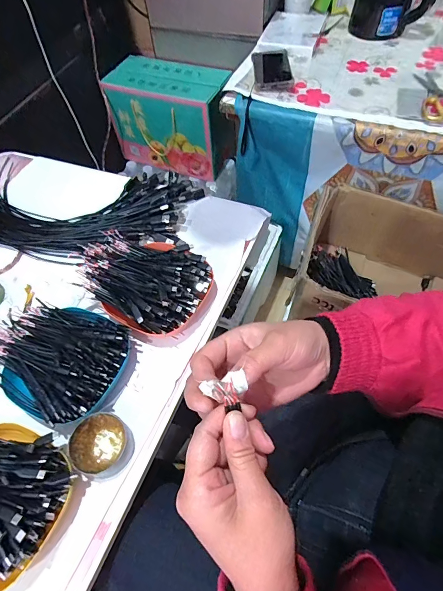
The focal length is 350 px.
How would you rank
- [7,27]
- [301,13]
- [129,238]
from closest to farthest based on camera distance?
[129,238] < [7,27] < [301,13]

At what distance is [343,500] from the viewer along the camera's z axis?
353mm

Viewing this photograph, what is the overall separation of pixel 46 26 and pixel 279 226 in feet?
2.209

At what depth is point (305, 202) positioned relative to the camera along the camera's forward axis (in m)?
0.880

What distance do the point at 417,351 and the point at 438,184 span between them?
1.698 ft

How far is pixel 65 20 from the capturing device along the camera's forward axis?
0.790 metres

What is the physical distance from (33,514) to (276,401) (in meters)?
0.242

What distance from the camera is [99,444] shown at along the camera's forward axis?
1.285 ft

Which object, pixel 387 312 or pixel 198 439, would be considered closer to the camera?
pixel 198 439

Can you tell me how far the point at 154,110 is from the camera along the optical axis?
3.049 ft

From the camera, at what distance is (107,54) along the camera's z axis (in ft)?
3.084

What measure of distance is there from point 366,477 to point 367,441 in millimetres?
50

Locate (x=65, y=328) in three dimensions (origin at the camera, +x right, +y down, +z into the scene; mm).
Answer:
(-195, 41, 436)

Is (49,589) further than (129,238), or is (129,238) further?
(129,238)

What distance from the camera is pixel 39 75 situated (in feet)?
2.558

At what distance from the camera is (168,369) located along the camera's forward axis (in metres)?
0.440

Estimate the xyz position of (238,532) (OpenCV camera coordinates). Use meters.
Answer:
(0.010, 0.146, 0.213)

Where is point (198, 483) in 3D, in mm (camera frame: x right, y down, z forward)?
(-15, 119, 220)

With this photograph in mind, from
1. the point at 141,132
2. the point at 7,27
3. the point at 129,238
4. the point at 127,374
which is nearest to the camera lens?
the point at 127,374

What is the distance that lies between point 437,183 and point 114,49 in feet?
2.862

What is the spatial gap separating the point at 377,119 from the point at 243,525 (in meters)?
0.724

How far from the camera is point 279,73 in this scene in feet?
2.756
